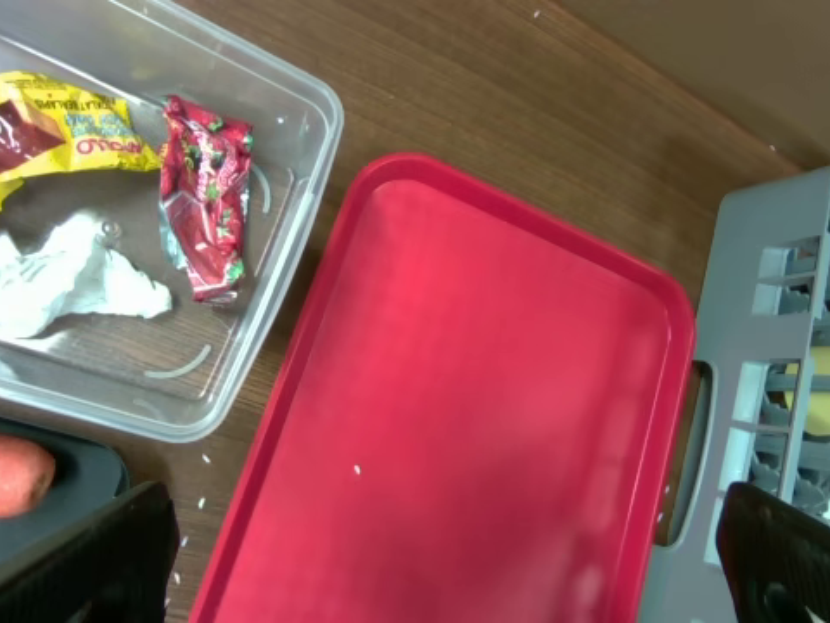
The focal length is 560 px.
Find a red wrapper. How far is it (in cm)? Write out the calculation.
Location: (206, 149)
Opposite edges: (196, 299), (209, 111)
Size in pixels = √((209 - 196)² + (299 - 111)²) = 188 px
Physical size ≈ 10.8 cm
Depth = focal length · physical size / size in pixels = 560 · 10.8 / 188 = 32.2 cm
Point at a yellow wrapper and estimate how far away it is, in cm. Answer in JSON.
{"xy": [7, 128], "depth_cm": 26.7}
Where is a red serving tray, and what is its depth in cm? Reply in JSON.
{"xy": [448, 492], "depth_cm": 38.0}
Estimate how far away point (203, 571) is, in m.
0.322
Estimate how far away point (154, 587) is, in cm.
8.9
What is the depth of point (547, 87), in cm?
44.9
